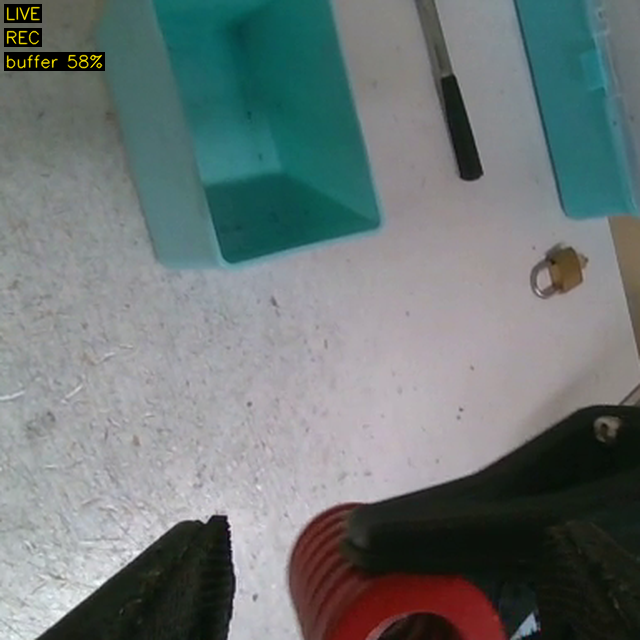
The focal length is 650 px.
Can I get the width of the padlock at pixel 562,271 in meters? 0.040
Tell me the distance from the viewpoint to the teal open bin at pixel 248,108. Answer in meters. 0.382
